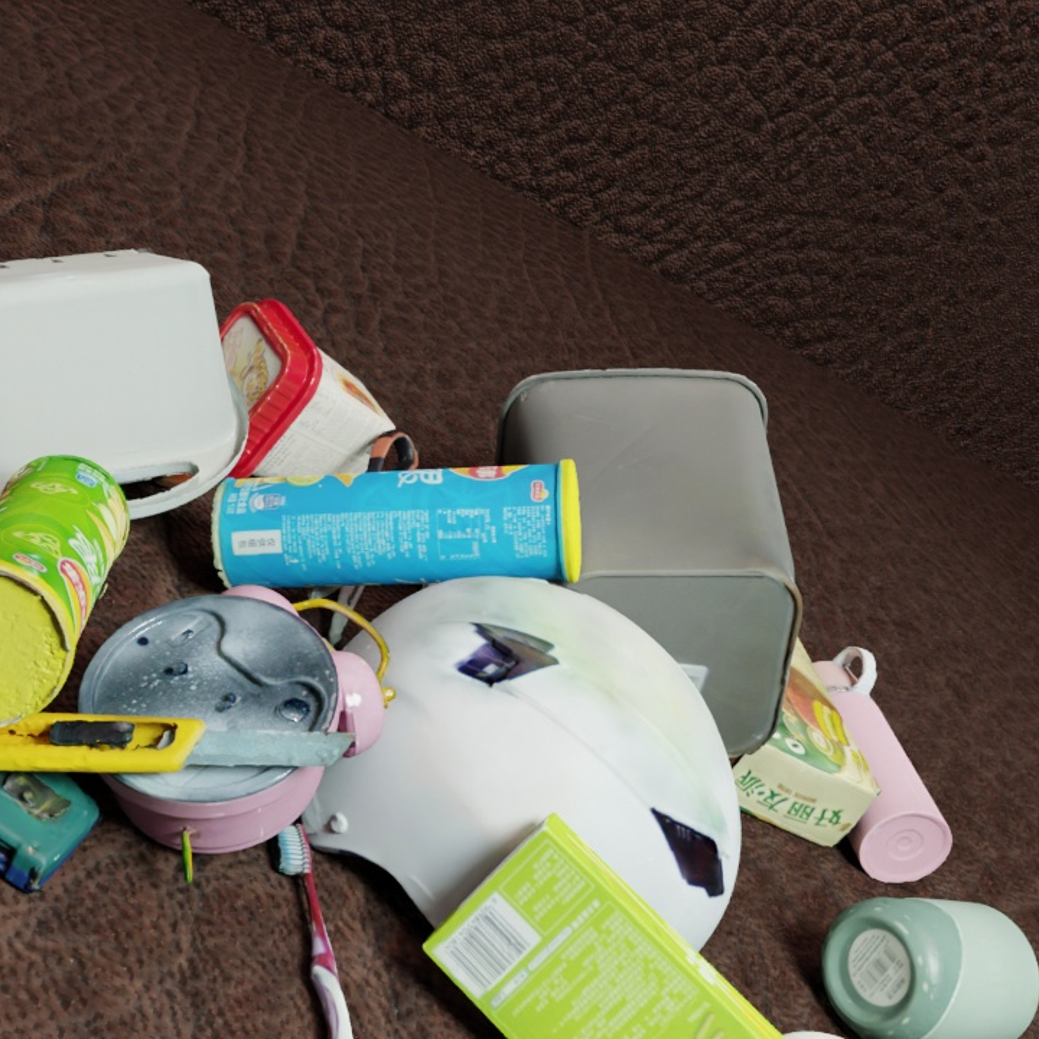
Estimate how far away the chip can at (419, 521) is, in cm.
78.3
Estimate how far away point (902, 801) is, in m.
0.967
